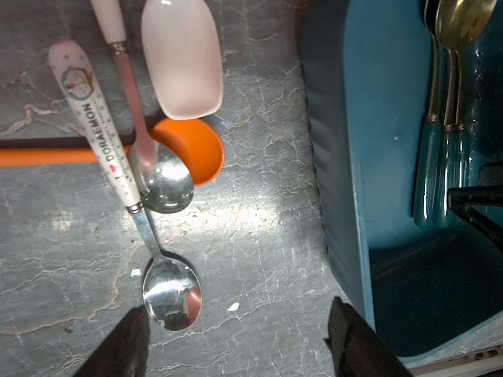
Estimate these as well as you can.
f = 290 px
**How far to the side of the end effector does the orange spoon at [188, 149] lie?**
3.0 cm to the left

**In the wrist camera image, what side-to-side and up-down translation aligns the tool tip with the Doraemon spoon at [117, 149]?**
6.2 cm to the left and 2.5 cm up

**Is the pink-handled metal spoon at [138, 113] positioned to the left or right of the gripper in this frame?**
Left

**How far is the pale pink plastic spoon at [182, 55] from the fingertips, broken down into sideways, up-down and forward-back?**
3.0 cm to the left, 6.4 cm up and 9.1 cm forward

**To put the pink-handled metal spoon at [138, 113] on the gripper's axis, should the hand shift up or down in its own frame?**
Up

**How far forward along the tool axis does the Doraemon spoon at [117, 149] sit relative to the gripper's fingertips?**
6.9 cm

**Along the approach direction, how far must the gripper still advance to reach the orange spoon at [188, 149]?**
8.6 cm

